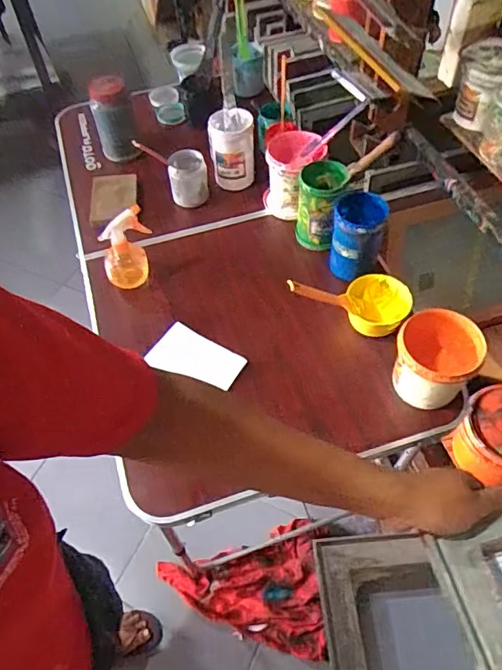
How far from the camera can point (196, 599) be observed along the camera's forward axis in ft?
4.244

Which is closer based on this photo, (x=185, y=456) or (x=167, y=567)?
(x=185, y=456)

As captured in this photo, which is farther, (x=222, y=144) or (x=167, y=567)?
(x=167, y=567)

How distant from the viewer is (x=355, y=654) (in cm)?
60.2

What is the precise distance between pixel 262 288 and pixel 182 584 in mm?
815

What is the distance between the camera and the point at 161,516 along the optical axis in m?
0.768

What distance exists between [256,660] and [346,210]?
1057mm

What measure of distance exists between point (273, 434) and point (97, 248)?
2.522 feet

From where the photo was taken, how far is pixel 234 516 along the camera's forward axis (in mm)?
1368

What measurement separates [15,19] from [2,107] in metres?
0.390

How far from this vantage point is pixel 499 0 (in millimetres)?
1069

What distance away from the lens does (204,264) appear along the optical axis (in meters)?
1.035

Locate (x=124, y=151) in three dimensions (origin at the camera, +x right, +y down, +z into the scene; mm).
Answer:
(-298, -432, 1205)

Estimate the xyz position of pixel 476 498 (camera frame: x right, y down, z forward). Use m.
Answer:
(0.197, 0.143, 0.449)

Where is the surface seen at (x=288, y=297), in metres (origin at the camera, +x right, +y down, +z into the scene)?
(0.073, -0.075, 1.011)

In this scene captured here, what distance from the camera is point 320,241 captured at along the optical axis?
3.495 ft

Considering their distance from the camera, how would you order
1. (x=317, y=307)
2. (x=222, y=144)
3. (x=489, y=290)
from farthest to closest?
(x=489, y=290) → (x=222, y=144) → (x=317, y=307)

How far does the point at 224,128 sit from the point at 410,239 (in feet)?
1.781

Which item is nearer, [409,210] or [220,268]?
[220,268]

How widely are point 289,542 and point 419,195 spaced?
936 millimetres

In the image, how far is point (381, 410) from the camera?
880 mm

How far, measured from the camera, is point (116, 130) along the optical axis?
1175 millimetres

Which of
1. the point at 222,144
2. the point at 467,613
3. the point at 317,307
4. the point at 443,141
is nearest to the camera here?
the point at 467,613
